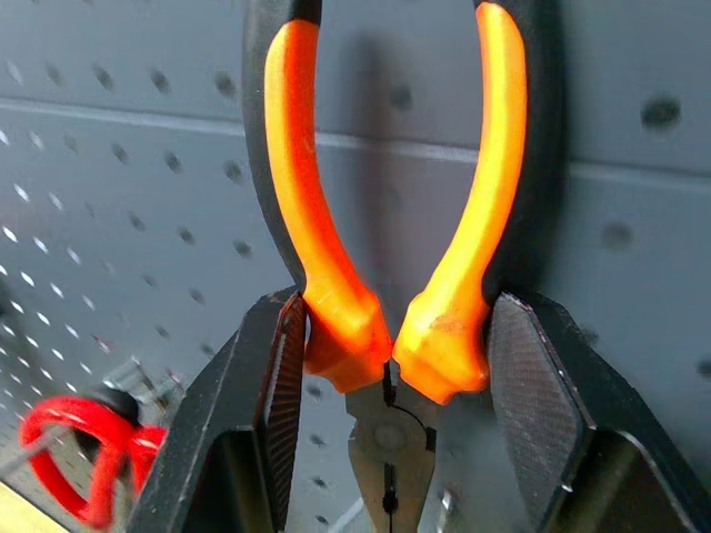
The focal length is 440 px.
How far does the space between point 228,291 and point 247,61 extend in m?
0.09

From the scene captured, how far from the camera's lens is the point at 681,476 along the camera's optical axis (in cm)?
5.4

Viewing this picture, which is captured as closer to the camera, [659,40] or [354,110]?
[659,40]

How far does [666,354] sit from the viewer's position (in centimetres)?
9.6

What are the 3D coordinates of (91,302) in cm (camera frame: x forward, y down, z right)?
(19.2, 1.6, -11.3)

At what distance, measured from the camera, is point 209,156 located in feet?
0.41

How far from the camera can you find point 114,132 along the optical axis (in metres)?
0.14

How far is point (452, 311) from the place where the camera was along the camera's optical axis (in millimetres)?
83

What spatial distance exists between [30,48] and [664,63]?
175 mm

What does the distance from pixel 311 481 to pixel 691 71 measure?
17.9 centimetres

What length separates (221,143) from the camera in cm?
12.3

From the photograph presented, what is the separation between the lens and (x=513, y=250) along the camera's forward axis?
84 millimetres

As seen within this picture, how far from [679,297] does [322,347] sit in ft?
0.24

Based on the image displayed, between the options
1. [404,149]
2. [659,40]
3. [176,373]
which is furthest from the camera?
[176,373]

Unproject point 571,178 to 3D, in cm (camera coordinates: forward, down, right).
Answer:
(8.4, -1.7, 4.3)

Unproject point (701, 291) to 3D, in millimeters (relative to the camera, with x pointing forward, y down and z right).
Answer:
(87, 5, 71)

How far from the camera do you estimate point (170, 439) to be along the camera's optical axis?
62mm

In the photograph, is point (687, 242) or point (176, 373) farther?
point (176, 373)

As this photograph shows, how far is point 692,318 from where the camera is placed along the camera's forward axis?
90 mm

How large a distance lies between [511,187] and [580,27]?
0.094ft

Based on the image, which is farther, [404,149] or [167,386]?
[167,386]

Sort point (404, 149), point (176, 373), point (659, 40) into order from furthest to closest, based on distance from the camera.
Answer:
point (176, 373)
point (404, 149)
point (659, 40)

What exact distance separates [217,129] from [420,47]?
0.202 ft
